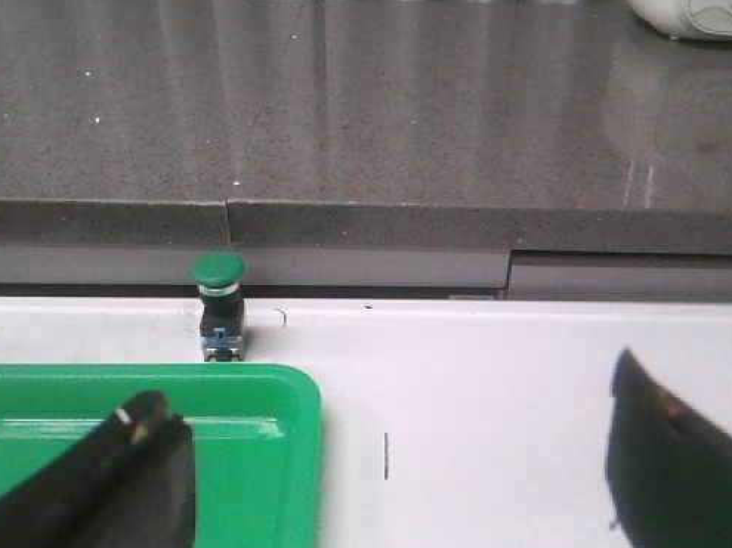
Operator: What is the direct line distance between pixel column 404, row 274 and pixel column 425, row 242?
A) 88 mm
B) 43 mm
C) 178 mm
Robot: B
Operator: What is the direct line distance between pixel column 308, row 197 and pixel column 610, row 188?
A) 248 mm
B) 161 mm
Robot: A
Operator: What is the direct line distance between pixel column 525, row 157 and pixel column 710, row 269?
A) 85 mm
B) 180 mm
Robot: B
